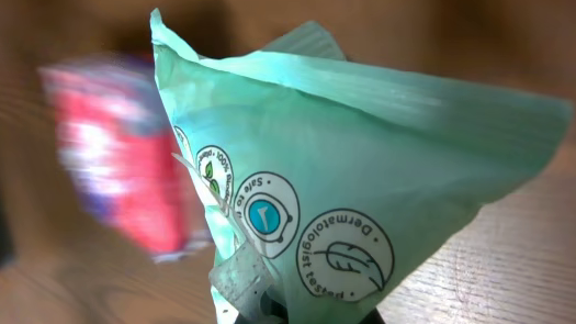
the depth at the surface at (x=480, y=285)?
0.198 m or so.
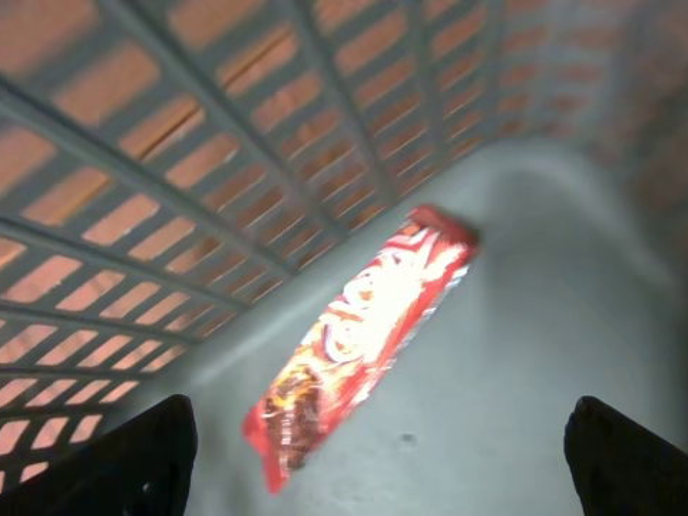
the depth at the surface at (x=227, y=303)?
0.264 m or so.
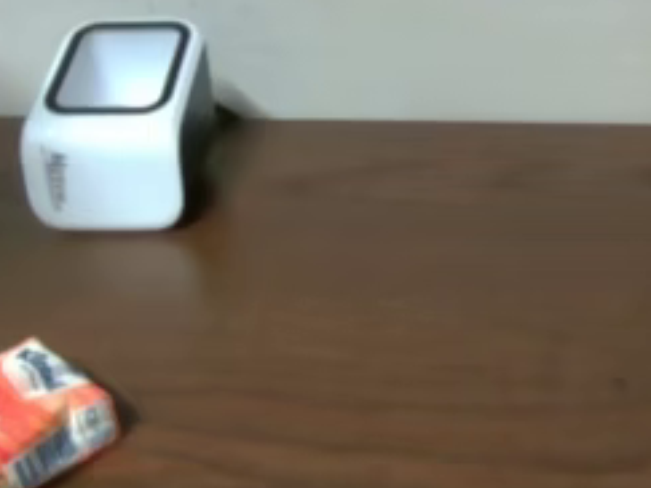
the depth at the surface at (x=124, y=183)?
0.479 m or so.
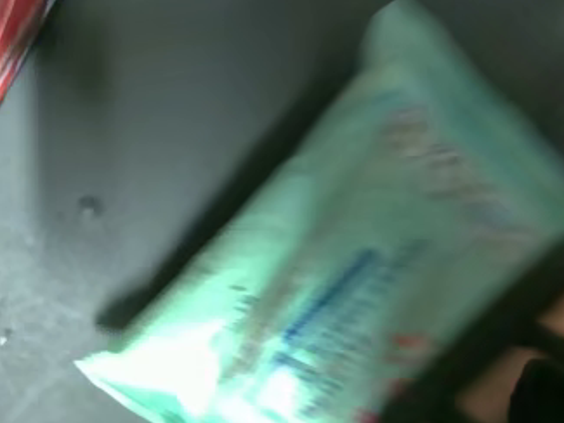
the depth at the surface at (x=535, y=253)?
0.160 m or so.
